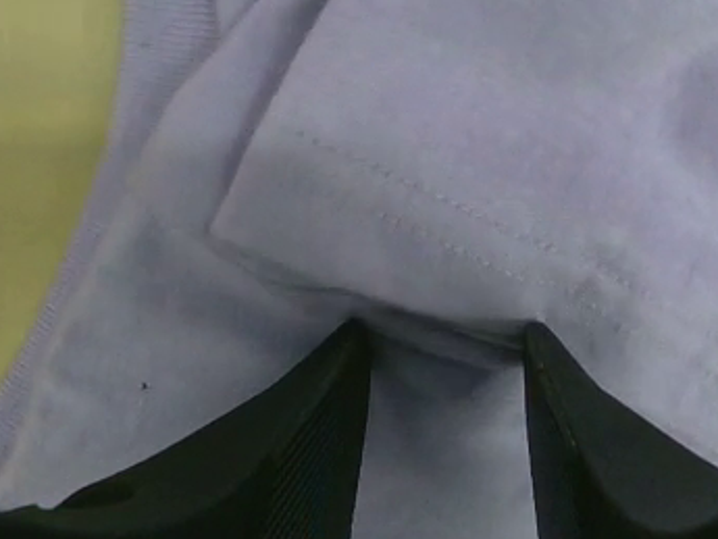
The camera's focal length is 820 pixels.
What is the depth value of the point at column 442, row 467? -> The point at column 442, row 467 has a depth from the camera of 0.16 m.
What is the depth value of the point at column 621, row 88? -> The point at column 621, row 88 has a depth from the camera of 0.14 m.
What is the depth value of the point at column 685, row 103? -> The point at column 685, row 103 has a depth from the camera of 0.14 m.
What is the depth value of the point at column 352, row 286? -> The point at column 352, row 286 has a depth from the camera of 0.14 m.
What is the depth value of the point at column 540, row 109? -> The point at column 540, row 109 has a depth from the camera of 0.14 m.
What is the depth value of the point at column 286, row 34? -> The point at column 286, row 34 has a depth from the camera of 0.13 m.
